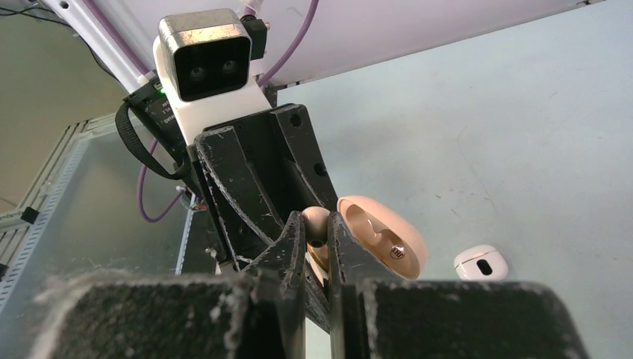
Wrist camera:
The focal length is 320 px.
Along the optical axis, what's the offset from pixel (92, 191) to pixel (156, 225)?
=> -4.3 inches
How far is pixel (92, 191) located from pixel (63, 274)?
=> 7.4 inches
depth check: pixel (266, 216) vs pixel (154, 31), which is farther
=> pixel (154, 31)
